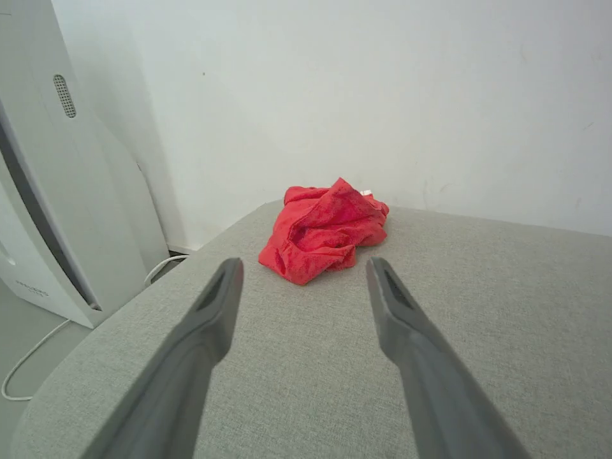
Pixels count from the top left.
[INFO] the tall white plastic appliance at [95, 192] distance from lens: 78.9 cm
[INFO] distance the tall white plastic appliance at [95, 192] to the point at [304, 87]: 57.5 cm
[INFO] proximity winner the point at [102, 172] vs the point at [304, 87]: the point at [304, 87]
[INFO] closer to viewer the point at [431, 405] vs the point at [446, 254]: the point at [431, 405]
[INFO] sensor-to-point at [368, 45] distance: 59.0 cm
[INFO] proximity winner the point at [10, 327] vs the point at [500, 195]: the point at [500, 195]
